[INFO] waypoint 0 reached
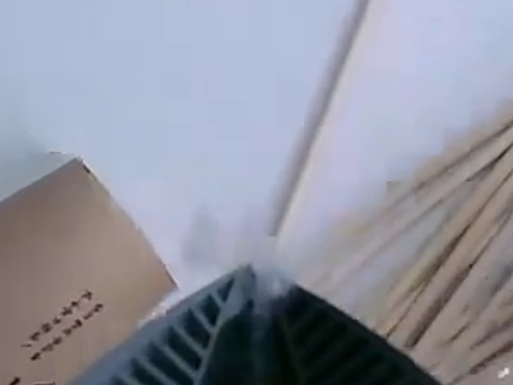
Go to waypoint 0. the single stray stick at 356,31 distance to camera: 267 mm.
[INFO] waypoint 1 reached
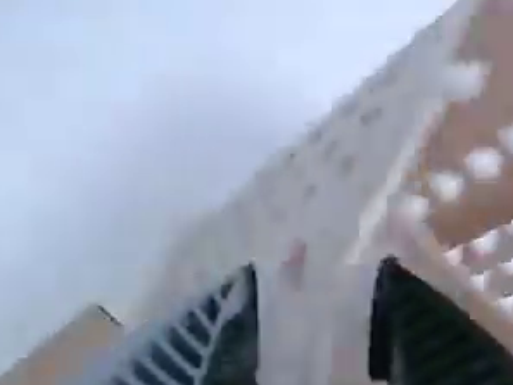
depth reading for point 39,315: 344 mm.
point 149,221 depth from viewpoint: 340 mm.
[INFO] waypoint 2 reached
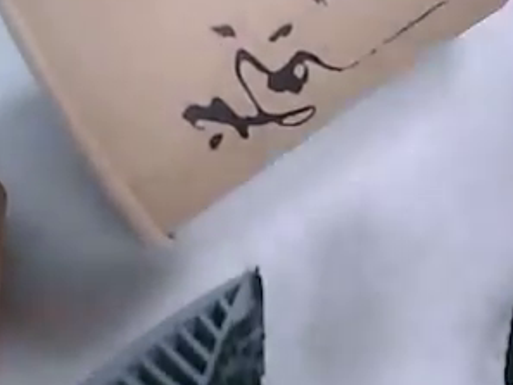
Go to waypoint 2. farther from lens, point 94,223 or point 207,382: Point 94,223.
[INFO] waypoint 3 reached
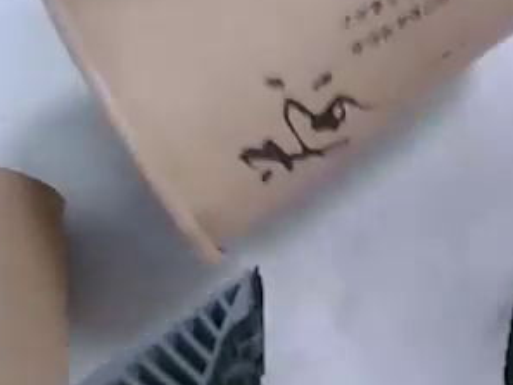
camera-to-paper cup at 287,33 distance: 133 mm.
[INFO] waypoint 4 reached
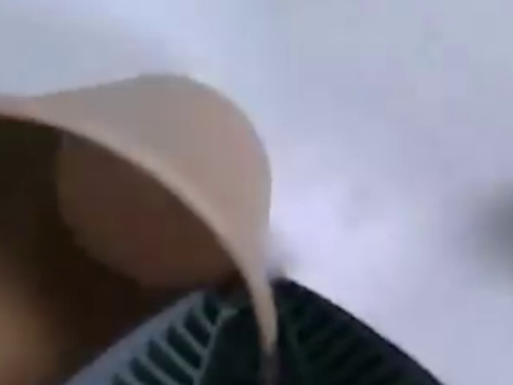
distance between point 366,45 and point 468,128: 36 mm.
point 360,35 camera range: 206 mm.
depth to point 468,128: 208 mm.
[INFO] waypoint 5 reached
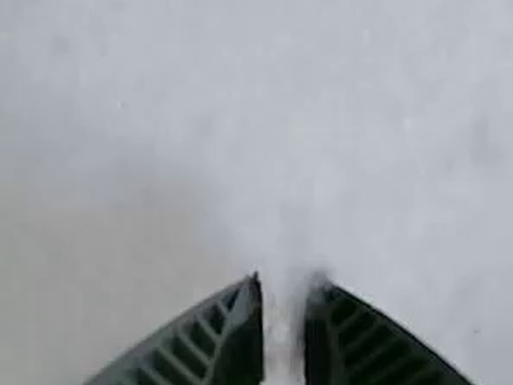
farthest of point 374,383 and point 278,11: Point 278,11.
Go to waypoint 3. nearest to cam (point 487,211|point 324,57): Point 324,57.
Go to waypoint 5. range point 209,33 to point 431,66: 48 mm.
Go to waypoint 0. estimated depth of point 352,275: 264 mm.
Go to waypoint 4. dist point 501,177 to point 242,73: 76 mm.
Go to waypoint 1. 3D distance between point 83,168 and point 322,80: 113 mm.
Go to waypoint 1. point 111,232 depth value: 344 mm.
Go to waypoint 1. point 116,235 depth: 343 mm.
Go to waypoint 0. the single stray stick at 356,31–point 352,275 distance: 84 mm.
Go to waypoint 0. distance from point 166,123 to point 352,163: 67 mm.
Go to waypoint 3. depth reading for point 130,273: 199 mm.
